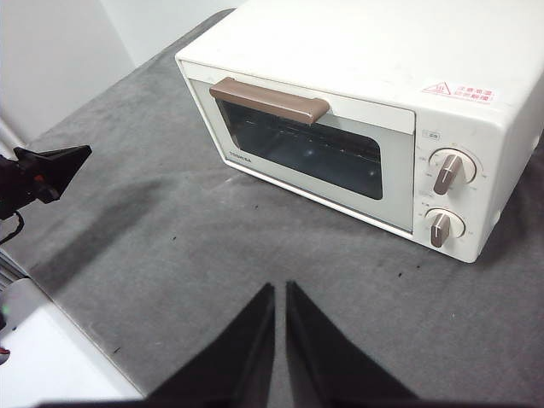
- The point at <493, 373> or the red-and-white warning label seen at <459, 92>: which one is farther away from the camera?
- the point at <493, 373>
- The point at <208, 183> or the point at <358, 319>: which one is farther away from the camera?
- the point at <208, 183>
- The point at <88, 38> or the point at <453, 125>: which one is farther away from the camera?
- the point at <88, 38>
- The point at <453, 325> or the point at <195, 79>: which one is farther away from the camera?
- the point at <195, 79>
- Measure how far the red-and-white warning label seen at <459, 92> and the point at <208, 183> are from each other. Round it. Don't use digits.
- fifteen inches
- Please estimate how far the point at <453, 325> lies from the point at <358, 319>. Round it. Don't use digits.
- four inches
